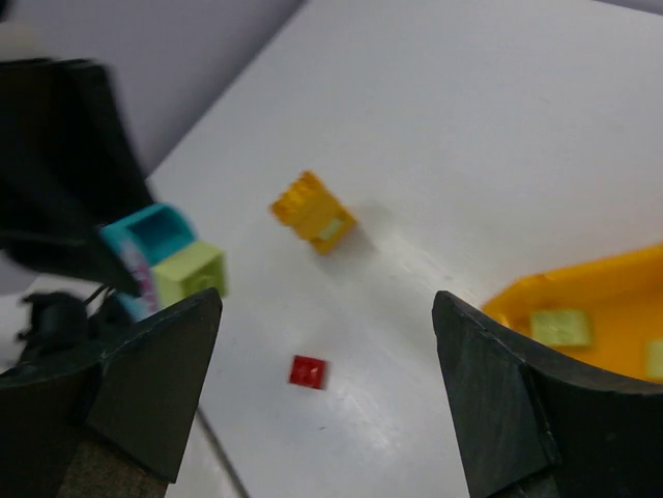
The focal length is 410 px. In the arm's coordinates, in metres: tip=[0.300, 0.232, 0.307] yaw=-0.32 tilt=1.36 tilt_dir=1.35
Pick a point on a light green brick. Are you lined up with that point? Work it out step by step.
Light green brick: at (197, 269)
Where the gripper would land if lowered vertically: (463, 390)
Error right in the image ≈ -0.080 m
Error up in the image ≈ 0.030 m
Image right, in the arm's axes = (cos(yaw), sin(yaw)) = (cos(-0.32), sin(-0.32)) = (0.949, -0.315)
Image up, in the arm's axes = (-sin(yaw), cos(yaw)) = (0.315, 0.949)
Move = error right × image right + error up × image up = -0.080 × (0.949, -0.315) + 0.030 × (0.315, 0.949) = (-0.066, 0.054) m
Goal = tip + move = (0.300, 0.232) + (-0.066, 0.054) = (0.234, 0.286) m
Distance to move = √((-0.066)² + 0.054²) = 0.085 m
Lined up (within 0.02 m)? 0.085 ≥ 0.02, so no
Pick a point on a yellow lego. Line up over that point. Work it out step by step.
Yellow lego: at (307, 208)
Where the gripper would land if lowered vertically: (463, 390)
Error right in the image ≈ -0.127 m
Error up in the image ≈ 0.184 m
Image right, in the arm's axes = (cos(yaw), sin(yaw)) = (cos(-0.32), sin(-0.32)) = (0.949, -0.315)
Image up, in the arm's axes = (-sin(yaw), cos(yaw)) = (0.315, 0.949)
Move = error right × image right + error up × image up = -0.127 × (0.949, -0.315) + 0.184 × (0.315, 0.949) = (-0.063, 0.215) m
Goal = tip + move = (0.300, 0.232) + (-0.063, 0.215) = (0.237, 0.447) m
Distance to move = √((-0.063)² + 0.215²) = 0.224 m
Already lined up (within 0.02 m)? 0.224 ≥ 0.02, so no
